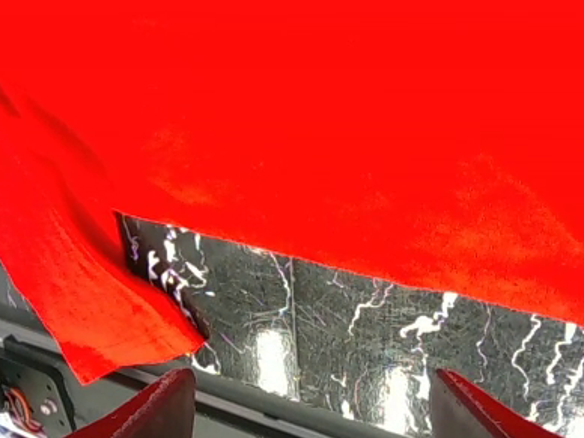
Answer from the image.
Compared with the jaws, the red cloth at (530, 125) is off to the right.
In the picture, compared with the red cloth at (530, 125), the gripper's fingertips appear lower.
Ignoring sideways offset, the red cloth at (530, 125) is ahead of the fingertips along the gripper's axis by 0.113 m.
